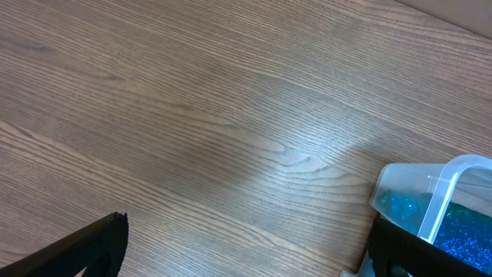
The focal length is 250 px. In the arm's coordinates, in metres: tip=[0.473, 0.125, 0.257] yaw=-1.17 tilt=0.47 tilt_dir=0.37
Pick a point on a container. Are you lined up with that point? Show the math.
Container: at (455, 181)
Where the gripper would land: (243, 166)
Gap right in the picture ≈ 0.190 m
Gap up in the picture ≈ 0.000 m
Picture right, in the arm's axes = (cos(yaw), sin(yaw)) = (cos(-1.17), sin(-1.17)) = (0.390, -0.921)
Picture up, in the arm's axes = (-sin(yaw), cos(yaw)) = (0.921, 0.390)
Move = gap right × picture right + gap up × picture up = 0.190 × (0.390, -0.921) + 0.000 × (0.921, 0.390) = (0.074, -0.175) m
New position = tip + move = (0.473, 0.125) + (0.074, -0.175) = (0.547, -0.050) m
Distance to move = √(0.074² + (-0.175)²) = 0.190 m
Lined up (within 0.02 m)? 0.190 ≥ 0.02, so no
